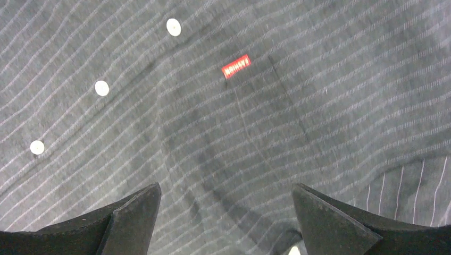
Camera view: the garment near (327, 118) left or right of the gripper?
right

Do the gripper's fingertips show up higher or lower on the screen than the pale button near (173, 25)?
lower

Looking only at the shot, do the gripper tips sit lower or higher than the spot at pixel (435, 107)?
lower

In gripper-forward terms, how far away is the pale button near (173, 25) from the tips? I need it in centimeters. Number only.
11.4

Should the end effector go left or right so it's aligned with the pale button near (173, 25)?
left

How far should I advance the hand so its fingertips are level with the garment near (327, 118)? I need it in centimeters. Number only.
5.9

